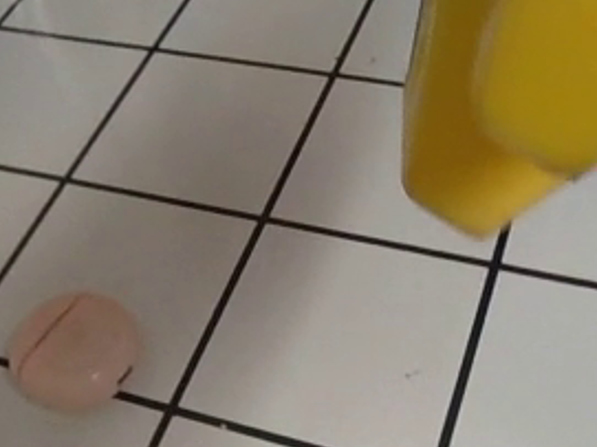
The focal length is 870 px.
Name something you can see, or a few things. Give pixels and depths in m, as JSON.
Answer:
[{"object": "pale pink round case", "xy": [78, 355], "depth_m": 0.318}]

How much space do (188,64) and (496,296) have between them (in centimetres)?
21.0

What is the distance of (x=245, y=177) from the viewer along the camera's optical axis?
0.402m

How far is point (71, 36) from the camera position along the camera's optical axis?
489mm

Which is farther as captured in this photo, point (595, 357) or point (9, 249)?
point (9, 249)

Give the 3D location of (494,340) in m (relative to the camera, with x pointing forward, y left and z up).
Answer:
(0.331, -0.074, -0.045)

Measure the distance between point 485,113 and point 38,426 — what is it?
26.7 centimetres

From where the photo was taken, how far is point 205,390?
0.326 meters

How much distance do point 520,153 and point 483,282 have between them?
25.6 cm

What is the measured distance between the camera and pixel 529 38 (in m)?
0.092

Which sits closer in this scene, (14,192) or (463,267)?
(463,267)

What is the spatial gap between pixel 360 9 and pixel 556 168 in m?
0.396

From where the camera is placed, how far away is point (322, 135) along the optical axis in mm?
417

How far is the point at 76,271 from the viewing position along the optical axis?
37.1 centimetres

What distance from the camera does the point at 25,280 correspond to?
371mm

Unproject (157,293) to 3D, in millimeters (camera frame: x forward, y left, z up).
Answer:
(360, 59, -29)

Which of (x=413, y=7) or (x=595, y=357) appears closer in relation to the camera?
(x=595, y=357)

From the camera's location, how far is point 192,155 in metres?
0.415
